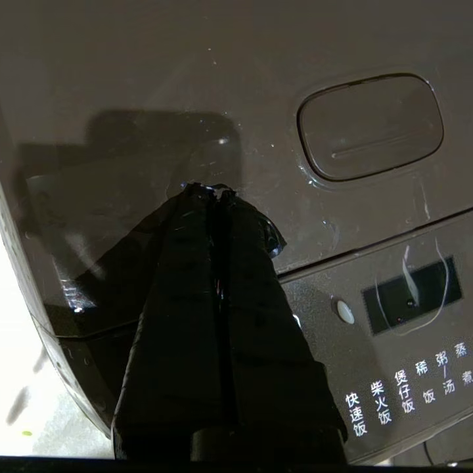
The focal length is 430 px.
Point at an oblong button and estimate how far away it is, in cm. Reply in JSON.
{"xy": [370, 127], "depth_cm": 14.0}
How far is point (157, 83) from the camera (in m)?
0.127
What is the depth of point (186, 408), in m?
0.072
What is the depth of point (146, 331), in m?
0.086
